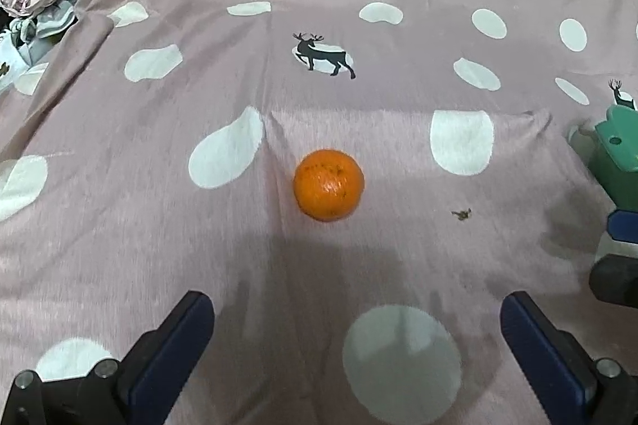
distance from camera to the orange? Tell me briefly. 0.197 m from the camera.
Am I right that the orange is wider than 0.1 m? Return a boolean. false
